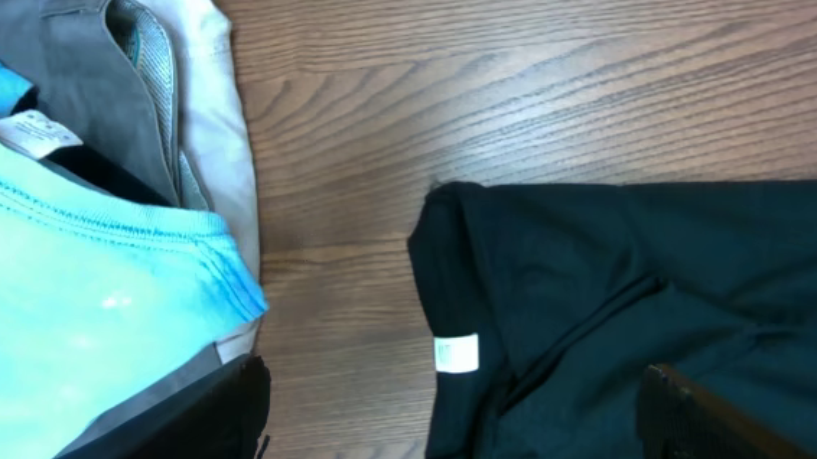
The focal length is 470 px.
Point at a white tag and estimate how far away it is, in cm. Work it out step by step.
Position in the image: (456, 350)
Endpoints: (435, 357), (478, 352)
Size in the image = √((478 - 435)² + (357 - 352)²) = 43 px
Actual size ≈ 3.3 cm
Depth = focal length × actual size / size in the image = 470 × 3.3 / 43 = 36.1 cm
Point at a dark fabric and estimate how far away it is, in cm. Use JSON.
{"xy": [735, 280], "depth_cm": 34.2}
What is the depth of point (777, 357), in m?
0.345
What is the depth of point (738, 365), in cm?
34.7
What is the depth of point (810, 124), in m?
0.348
